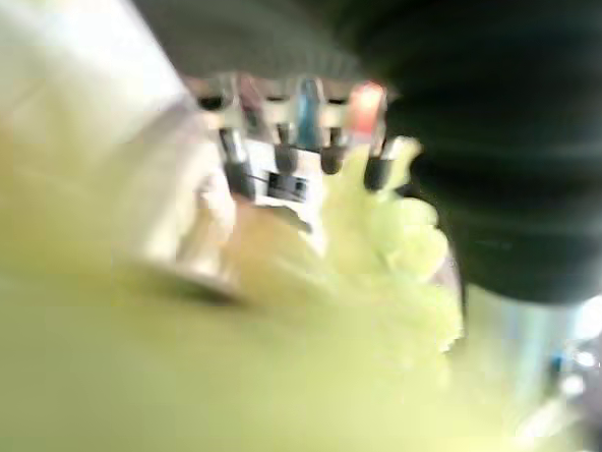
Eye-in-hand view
(1) How far off is the point at column 586, row 451 from whoever took this picture?
Solution: The camera's distance to the point at column 586, row 451 comes out to 5.9 inches.
(2) Say which is nearer to the lens: the point at column 461, row 346 or the point at column 183, row 135.
Solution: Comparing how far the point at column 461, row 346 and the point at column 183, row 135 are from the camera, the nearer is the point at column 461, row 346.
(3) Give the depth of the point at column 414, row 325 relative to the camera.
Solution: Relative to the camera, the point at column 414, row 325 sits at a depth of 3.3 inches.
